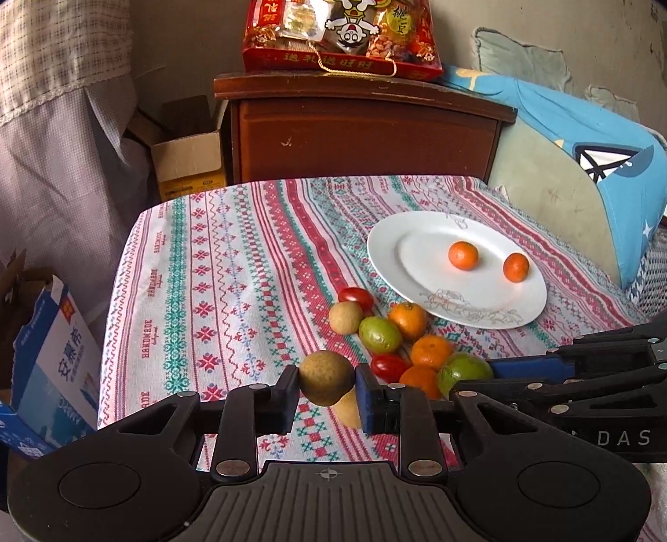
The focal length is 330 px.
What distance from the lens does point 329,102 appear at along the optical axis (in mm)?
406

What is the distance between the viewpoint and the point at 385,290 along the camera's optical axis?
302 millimetres

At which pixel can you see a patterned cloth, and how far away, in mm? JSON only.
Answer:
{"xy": [224, 271], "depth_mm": 306}

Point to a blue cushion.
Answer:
(615, 178)

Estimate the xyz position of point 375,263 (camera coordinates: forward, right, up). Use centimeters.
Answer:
(30.9, 3.9, 0.7)

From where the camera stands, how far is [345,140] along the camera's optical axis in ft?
1.468

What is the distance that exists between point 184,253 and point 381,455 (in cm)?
27.5

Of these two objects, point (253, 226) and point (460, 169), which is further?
point (460, 169)

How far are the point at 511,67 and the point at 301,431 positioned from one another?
88.0cm

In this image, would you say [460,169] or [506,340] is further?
[460,169]

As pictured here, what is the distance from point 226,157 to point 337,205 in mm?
264

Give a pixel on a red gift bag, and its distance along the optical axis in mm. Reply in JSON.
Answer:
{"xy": [342, 29], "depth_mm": 494}

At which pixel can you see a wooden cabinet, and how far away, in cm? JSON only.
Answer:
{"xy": [364, 130], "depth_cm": 44.5}

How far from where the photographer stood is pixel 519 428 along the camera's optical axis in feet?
0.230

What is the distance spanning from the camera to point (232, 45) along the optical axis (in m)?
0.632

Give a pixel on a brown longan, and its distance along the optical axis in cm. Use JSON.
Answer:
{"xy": [326, 376], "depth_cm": 14.4}

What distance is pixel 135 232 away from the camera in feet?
1.145

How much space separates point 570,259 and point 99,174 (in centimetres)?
69.3

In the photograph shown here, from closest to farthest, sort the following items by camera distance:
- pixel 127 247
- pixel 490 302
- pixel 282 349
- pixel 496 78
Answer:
pixel 282 349
pixel 490 302
pixel 127 247
pixel 496 78

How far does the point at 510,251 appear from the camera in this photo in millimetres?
360

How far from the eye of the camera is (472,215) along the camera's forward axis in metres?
0.453

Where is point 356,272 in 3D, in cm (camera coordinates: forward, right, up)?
(31.6, 2.2, -0.2)
